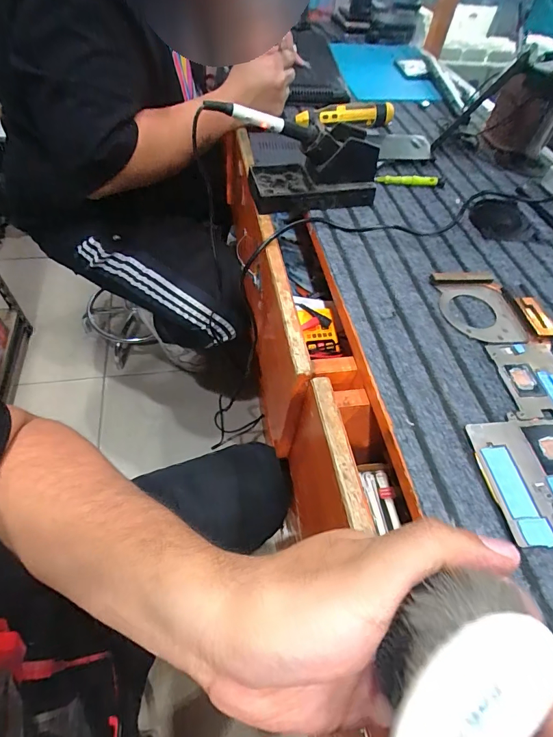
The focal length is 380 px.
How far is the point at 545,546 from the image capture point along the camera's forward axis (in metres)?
0.283

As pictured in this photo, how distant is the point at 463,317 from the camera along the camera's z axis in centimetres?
41.7

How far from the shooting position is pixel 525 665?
0.120 m

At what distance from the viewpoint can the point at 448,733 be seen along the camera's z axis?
0.124 metres

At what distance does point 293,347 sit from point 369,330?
0.082 m

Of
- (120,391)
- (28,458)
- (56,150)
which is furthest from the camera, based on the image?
(120,391)

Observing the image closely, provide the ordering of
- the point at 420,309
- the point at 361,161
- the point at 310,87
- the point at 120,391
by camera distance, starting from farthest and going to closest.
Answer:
the point at 120,391 > the point at 310,87 > the point at 361,161 > the point at 420,309

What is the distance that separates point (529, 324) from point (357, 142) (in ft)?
0.979

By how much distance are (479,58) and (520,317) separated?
110.3cm

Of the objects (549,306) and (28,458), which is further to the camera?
(549,306)

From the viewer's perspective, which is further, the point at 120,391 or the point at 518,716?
the point at 120,391

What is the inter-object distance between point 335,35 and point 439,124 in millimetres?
543

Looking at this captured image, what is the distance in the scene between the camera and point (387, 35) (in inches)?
38.59

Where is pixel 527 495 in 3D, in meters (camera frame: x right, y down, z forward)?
(0.189, 0.096, 0.301)

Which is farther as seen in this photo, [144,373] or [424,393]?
[144,373]

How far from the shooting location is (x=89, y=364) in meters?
1.289

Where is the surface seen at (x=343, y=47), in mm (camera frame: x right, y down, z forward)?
(173, -840, 981)

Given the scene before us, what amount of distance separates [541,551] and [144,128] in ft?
2.226

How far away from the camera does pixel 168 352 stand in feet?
3.998

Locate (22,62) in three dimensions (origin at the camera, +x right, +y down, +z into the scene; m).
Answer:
(-0.327, -0.395, 0.469)

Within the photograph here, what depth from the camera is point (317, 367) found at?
39.2 cm

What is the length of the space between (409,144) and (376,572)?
67.4 centimetres

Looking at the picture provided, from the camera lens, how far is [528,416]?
1.133 ft
